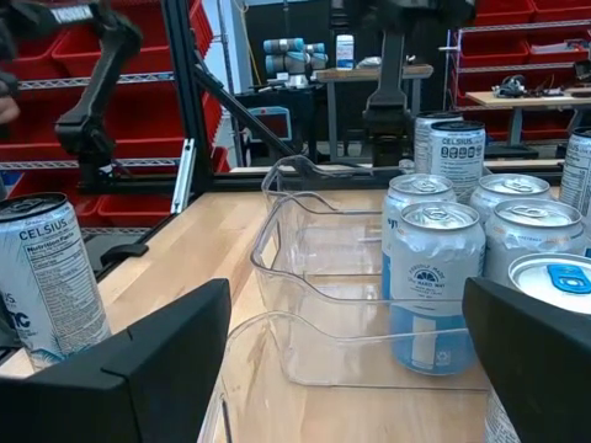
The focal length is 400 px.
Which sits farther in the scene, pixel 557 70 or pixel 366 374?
pixel 557 70

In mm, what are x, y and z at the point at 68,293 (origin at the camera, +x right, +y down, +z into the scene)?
(-161, 51, 287)

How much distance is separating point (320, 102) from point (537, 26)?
190.3cm

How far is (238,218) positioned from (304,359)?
0.350 meters

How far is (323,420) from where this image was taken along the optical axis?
0.276m

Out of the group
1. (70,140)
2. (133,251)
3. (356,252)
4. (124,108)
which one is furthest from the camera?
(124,108)

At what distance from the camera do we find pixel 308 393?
0.982ft

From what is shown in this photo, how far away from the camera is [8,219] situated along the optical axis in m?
0.254

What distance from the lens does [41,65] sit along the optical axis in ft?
5.647

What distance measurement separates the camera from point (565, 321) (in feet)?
0.249

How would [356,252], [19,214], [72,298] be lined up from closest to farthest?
[19,214], [72,298], [356,252]

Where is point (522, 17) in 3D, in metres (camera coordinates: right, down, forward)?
(1.892, -1.695, 3.224)

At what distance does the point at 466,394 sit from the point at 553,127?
10.938 feet

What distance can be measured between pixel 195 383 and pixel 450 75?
3882mm

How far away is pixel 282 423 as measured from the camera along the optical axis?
0.905ft

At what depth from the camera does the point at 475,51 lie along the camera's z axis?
3.389m

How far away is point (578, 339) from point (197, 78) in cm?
76.8

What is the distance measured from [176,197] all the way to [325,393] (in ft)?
1.719

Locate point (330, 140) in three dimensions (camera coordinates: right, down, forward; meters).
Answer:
(0.282, -0.637, 3.154)

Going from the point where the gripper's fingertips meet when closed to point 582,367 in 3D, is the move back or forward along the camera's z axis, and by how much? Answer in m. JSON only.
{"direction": "back", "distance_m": 0.045}

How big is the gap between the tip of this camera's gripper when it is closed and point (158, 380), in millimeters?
56

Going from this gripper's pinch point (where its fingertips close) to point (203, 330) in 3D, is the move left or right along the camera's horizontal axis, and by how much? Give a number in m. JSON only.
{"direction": "left", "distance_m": 0.035}

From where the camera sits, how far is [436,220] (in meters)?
0.273

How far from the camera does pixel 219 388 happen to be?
30.9 centimetres

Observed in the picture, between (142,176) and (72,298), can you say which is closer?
(72,298)

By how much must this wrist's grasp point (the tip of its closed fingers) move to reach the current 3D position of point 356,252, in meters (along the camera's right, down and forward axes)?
(0.063, 0.021, 0.396)
